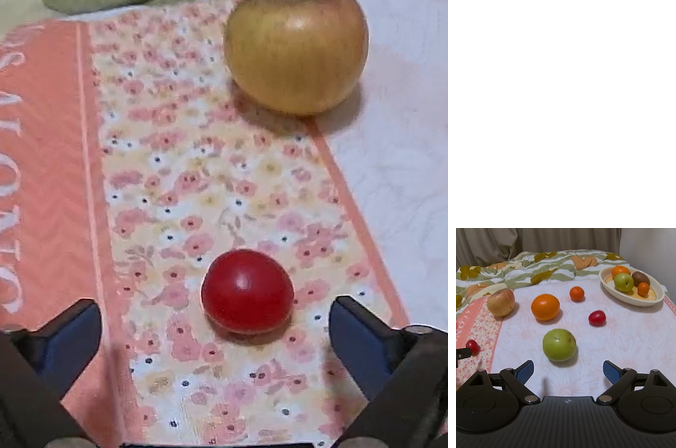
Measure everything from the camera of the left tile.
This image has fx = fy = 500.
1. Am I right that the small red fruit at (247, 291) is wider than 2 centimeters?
Yep.
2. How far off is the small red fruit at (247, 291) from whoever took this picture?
17.2 centimeters.
